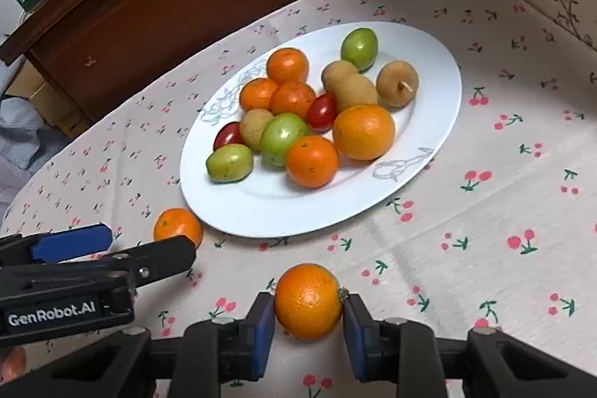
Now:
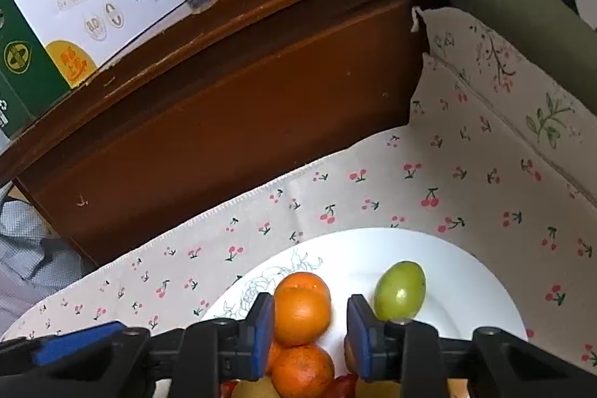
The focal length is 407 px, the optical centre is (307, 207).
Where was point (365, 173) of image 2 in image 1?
[328, 5]
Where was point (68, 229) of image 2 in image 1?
[74, 91]
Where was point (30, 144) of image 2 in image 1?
[49, 12]
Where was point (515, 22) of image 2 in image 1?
out of view
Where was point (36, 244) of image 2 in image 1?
[33, 135]
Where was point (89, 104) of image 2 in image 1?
out of view
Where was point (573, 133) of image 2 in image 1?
out of view
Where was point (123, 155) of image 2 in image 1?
[130, 13]
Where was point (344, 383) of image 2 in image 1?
[325, 96]
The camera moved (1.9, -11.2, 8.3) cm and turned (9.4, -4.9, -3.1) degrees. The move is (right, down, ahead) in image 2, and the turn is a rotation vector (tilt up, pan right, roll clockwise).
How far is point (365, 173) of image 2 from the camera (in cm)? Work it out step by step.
In image 1: (328, 5)
Lens distortion: too large to triangulate
Depth ≈ 31.9 cm
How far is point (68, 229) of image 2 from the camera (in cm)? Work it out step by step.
In image 1: (74, 91)
Lens distortion: too large to triangulate
Depth ≈ 40.5 cm
